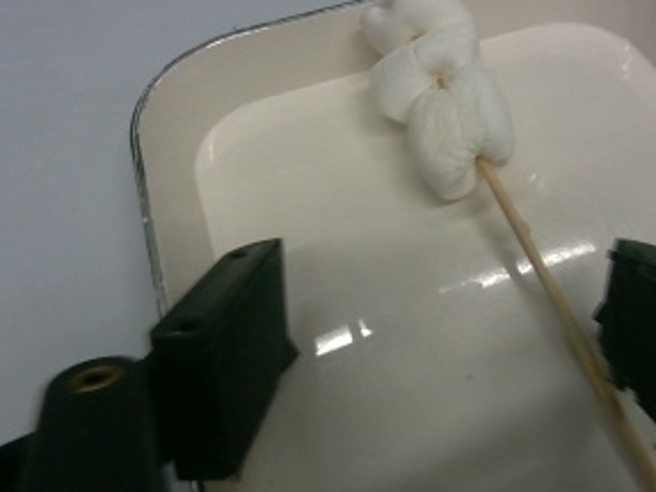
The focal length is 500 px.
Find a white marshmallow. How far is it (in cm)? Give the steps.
Position in the image: (414, 69)
Endpoints: (378, 104), (467, 26)
Apparent size = √((467 − 378)² + (104 − 26)²) = 118 px
Real size ≈ 3.0 cm
Distance from the camera = focal length × real size ÷ apparent size = 500 × 3.0 ÷ 118 = 12.7 cm
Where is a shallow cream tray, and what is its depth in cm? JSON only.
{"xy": [430, 433], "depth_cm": 9.9}
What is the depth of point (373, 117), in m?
0.14
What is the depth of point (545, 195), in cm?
12.6
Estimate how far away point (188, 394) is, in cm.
6.4
